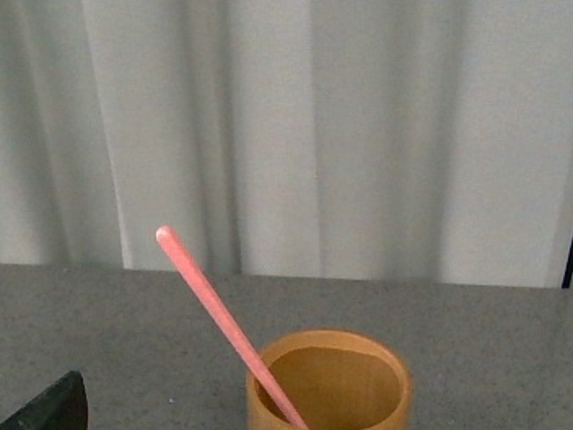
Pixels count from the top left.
point (0, 396) distance to camera:
50.1 cm
camera range to point (85, 67):
57.0 cm
point (380, 100) depth (from camera):
56.5 cm
measured distance point (0, 396) to point (48, 305):
12.5 cm
point (85, 67)–point (101, 285) distance:
21.2 cm
